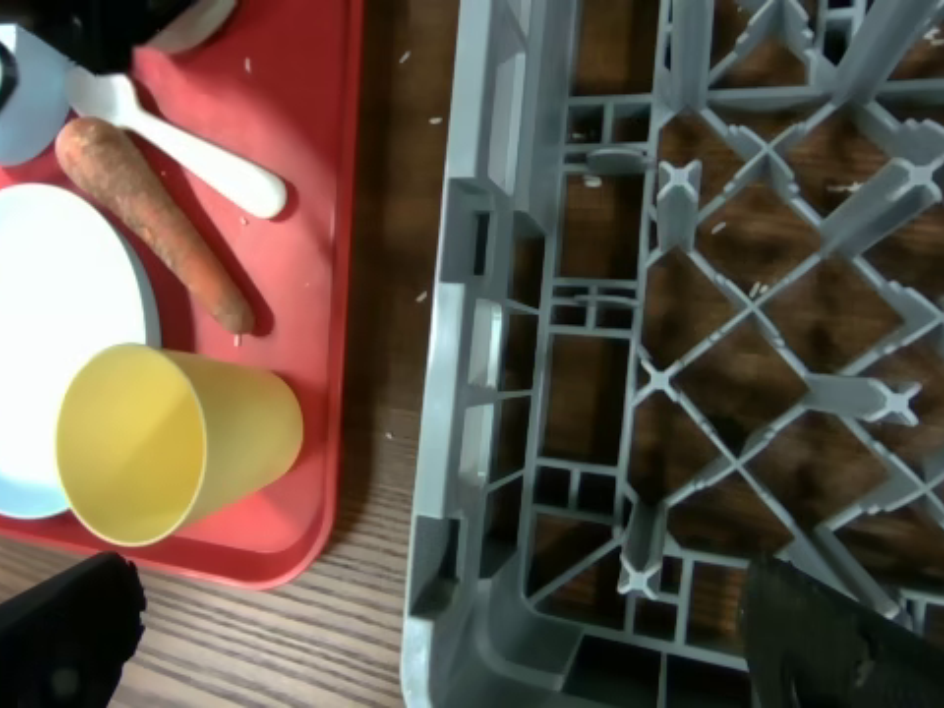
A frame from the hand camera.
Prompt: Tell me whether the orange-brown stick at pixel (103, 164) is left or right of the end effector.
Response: Left

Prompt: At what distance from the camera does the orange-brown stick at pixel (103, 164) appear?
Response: 31.3 cm

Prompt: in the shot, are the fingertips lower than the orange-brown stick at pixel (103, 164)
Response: Yes

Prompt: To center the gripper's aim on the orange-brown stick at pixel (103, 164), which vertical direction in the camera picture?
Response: Up

